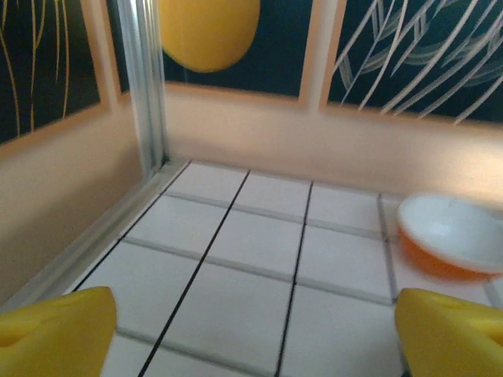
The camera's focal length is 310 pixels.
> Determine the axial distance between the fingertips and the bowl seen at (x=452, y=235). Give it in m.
0.25
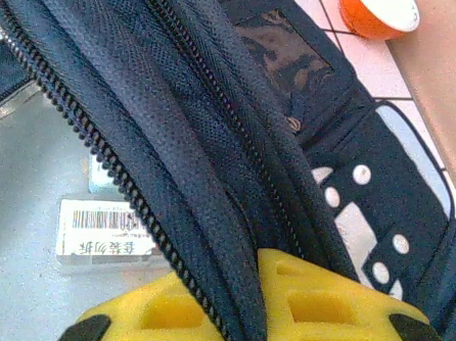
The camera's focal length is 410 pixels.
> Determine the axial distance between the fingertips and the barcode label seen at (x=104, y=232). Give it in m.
0.11
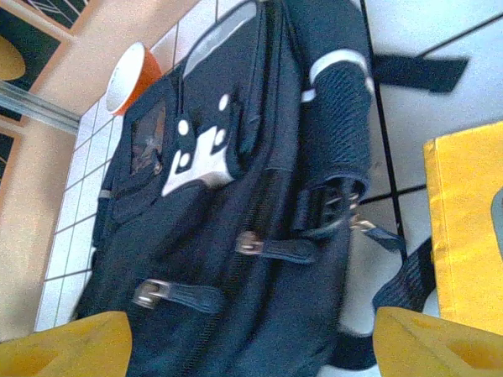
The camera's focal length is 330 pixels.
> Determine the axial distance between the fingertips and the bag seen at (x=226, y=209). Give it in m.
0.12
